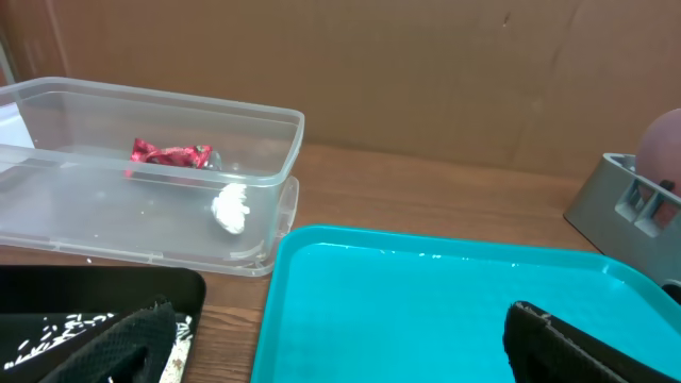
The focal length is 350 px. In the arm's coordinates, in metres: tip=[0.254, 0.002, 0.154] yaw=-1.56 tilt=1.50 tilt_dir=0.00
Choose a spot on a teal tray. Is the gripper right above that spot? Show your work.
Teal tray: pixel (388, 302)
Where the gripper would land: below the image
Gap right in the image ≈ 0.071 m
Gap up in the image ≈ 0.159 m
Image right, in the arm's axes = (cos(yaw), sin(yaw)) = (cos(-1.56), sin(-1.56)) = (0.011, -1.000)
Image up, in the arm's axes = (-sin(yaw), cos(yaw)) = (1.000, 0.011)
Move = gap right * image right + gap up * image up = 0.071 * (0.011, -1.000) + 0.159 * (1.000, 0.011) = (0.160, -0.069) m
Goal = tip + move = (0.254, 0.002) + (0.160, -0.069) = (0.414, -0.067) m
Length of the move = sqrt(0.160^2 + (-0.069)^2) = 0.174 m
Lined up (within 0.02 m)? 0.174 >= 0.02, so no
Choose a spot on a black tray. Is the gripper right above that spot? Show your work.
Black tray: pixel (46, 292)
Where the gripper would land: below the image
Gap right in the image ≈ -0.197 m
Gap up in the image ≈ 0.116 m
Image right, in the arm's axes = (cos(yaw), sin(yaw)) = (cos(-1.56), sin(-1.56)) = (0.011, -1.000)
Image up, in the arm's axes = (-sin(yaw), cos(yaw)) = (1.000, 0.011)
Move = gap right * image right + gap up * image up = -0.197 * (0.011, -1.000) + 0.116 * (1.000, 0.011) = (0.114, 0.198) m
Goal = tip + move = (0.254, 0.002) + (0.114, 0.198) = (0.368, 0.200) m
Length of the move = sqrt(0.114^2 + 0.198^2) = 0.228 m
Lined up (within 0.02 m)? 0.228 >= 0.02, so no
